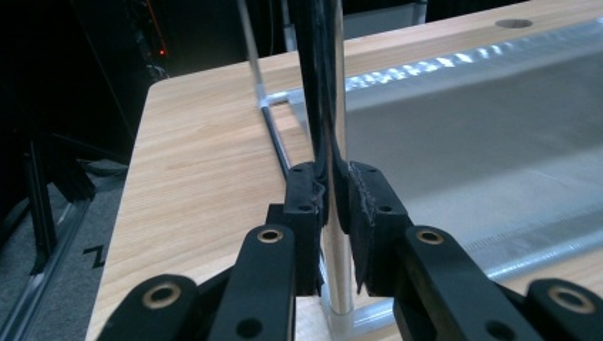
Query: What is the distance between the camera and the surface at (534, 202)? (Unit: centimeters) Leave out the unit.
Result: 20.1
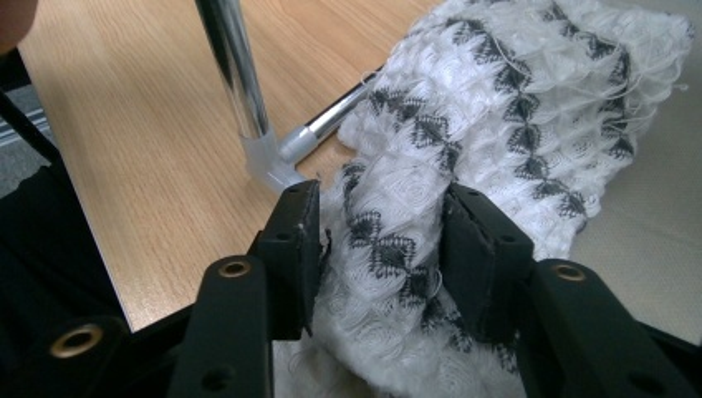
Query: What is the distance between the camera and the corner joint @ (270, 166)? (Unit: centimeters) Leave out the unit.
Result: 13.0
